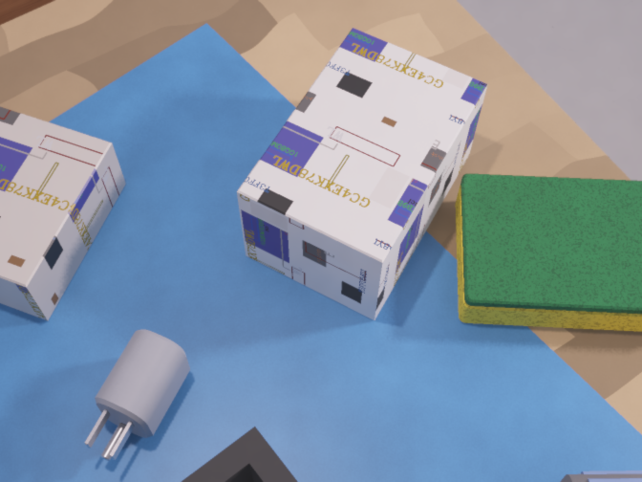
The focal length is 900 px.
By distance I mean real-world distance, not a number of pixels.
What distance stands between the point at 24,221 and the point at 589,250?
0.898 feet

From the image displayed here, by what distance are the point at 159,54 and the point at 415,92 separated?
17.4 cm

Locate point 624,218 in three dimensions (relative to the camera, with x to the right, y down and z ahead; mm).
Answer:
(150, -11, 449)

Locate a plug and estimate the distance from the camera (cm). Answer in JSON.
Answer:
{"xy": [139, 389], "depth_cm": 39.7}

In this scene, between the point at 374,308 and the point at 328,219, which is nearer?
the point at 328,219

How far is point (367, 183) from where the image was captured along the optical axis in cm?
41.5

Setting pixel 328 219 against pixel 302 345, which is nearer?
pixel 328 219

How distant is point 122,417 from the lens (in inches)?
15.79

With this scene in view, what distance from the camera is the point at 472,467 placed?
1.367 ft

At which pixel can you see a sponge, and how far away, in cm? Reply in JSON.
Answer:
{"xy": [575, 253], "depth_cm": 44.0}

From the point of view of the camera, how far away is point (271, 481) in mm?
338

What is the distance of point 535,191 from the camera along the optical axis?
0.457 meters

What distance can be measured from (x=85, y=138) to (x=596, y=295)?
0.862 ft

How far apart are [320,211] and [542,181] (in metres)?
0.125

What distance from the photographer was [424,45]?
53.9 centimetres

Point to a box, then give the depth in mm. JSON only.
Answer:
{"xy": [359, 170], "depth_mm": 418}

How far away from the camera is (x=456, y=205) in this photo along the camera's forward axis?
0.479 m

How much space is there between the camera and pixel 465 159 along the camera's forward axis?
493mm

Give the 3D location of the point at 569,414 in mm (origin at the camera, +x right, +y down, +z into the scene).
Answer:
(118, 82, 429)
